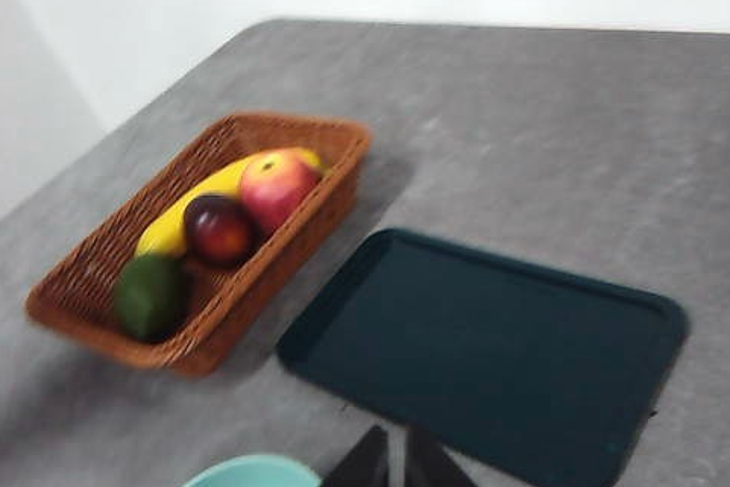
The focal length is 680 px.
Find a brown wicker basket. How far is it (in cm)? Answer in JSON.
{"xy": [284, 263], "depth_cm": 56.9}
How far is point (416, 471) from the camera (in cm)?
10.1
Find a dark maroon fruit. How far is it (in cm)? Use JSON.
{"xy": [217, 228], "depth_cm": 57.8}
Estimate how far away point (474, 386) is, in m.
0.46
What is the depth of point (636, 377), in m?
0.44
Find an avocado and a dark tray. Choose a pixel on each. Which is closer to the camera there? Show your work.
Avocado: at (149, 295), depth: about 54.3 cm
Dark tray: at (486, 354), depth: about 48.0 cm
Compare the depths: 48.0 < 54.3
Closer to the camera: dark tray
